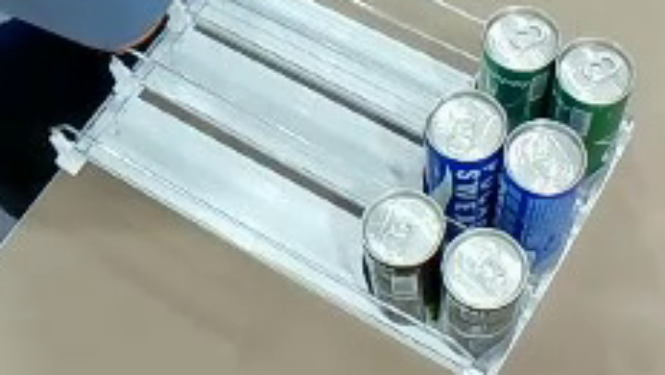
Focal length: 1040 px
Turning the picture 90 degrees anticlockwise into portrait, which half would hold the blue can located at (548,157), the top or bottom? top
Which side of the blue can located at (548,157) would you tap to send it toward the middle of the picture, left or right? right
